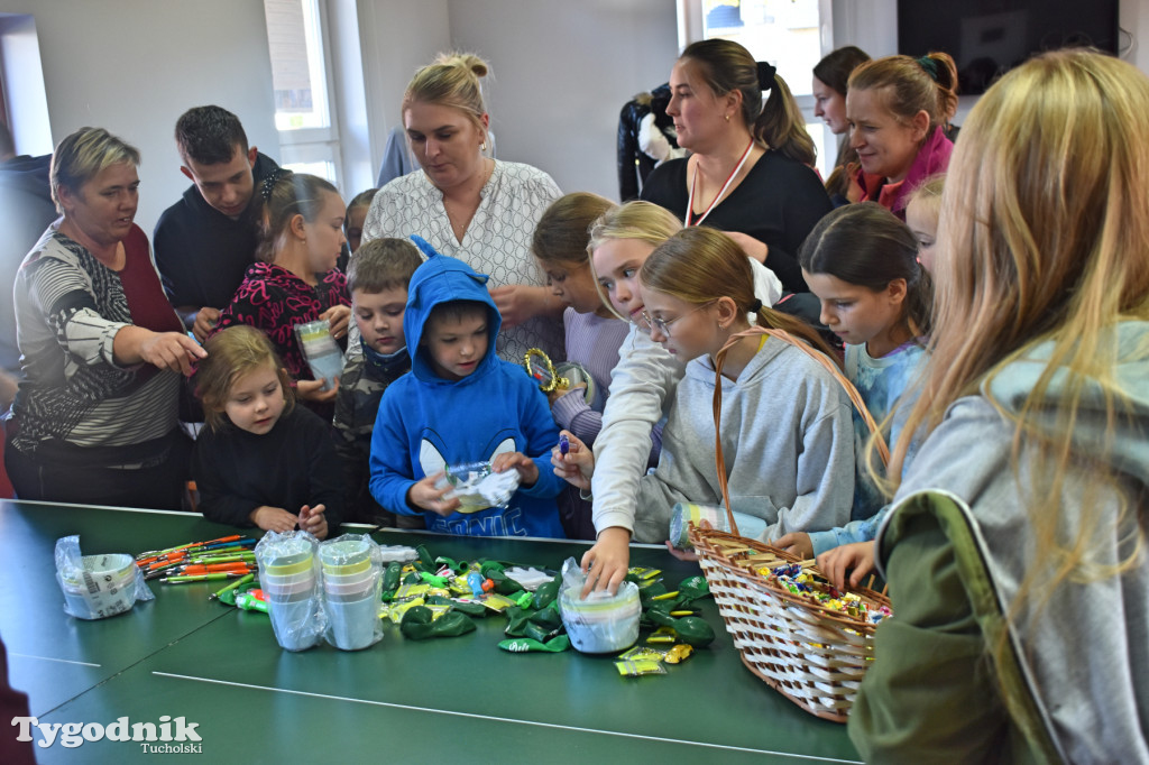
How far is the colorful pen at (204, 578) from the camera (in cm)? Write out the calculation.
Edges: (159, 581), (247, 573)
Physical size across the line of sight ≈ 17.3 cm
Apparent size = √((247 − 159)² + (581 − 573)²) = 88 px
Focal length ≈ 950 px
Depth = focal length × physical size / apparent size = 950 × 17.3 / 88 = 186.8 cm
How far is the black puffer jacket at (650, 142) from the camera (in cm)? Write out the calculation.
Edges: (630, 100), (638, 198)
Physical size across the line of sight ≈ 30.4 cm
Apparent size = √((638 − 630)² + (198 − 100)²) = 98 px
Depth = focal length × physical size / apparent size = 950 × 30.4 / 98 = 294.7 cm
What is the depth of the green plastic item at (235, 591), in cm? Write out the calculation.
Edges: (212, 599), (254, 575)
Physical size across the line of sight ≈ 8.8 cm
Apparent size = √((254 − 212)² + (599 − 575)²) = 48 px
Depth = focal length × physical size / apparent size = 950 × 8.8 / 48 = 174.2 cm
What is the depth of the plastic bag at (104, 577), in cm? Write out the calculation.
Edges: (59, 586), (149, 586)
Physical size across the line of sight ≈ 16.0 cm
Apparent size = 149 − 59 = 90 px
Depth = focal length × physical size / apparent size = 950 × 16.0 / 90 = 168.9 cm
